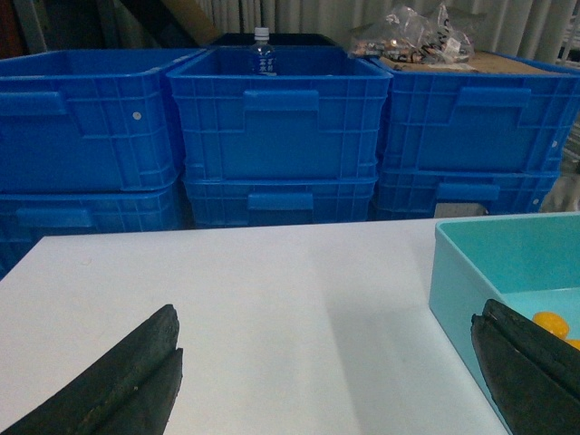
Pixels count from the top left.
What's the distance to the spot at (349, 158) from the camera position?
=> ~22.3 inches.
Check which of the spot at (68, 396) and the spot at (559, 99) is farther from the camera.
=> The spot at (559, 99).
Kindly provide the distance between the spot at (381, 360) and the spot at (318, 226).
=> ~9.9 inches.
